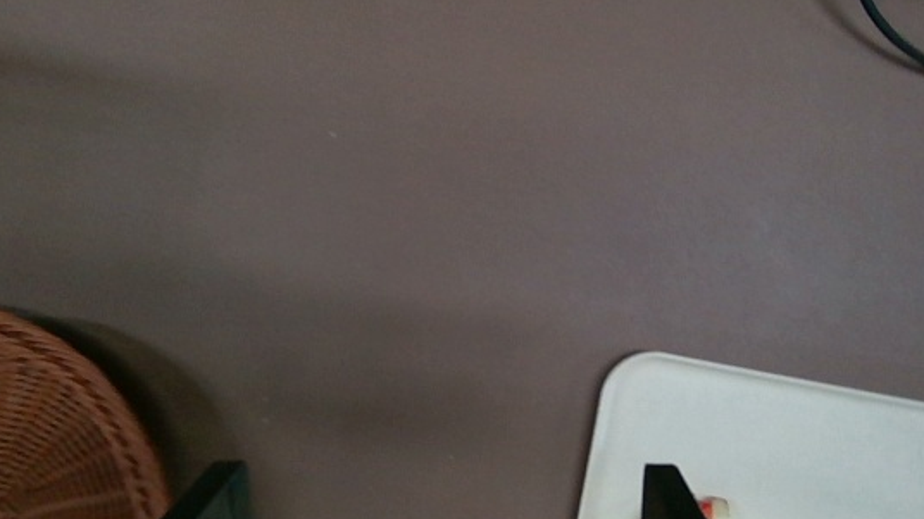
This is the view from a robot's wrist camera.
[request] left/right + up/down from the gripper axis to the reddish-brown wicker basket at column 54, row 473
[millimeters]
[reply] Move the gripper 279 millimeters left and 133 millimeters down.
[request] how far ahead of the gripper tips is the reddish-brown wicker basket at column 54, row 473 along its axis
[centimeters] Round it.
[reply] Around 25 centimeters to go.
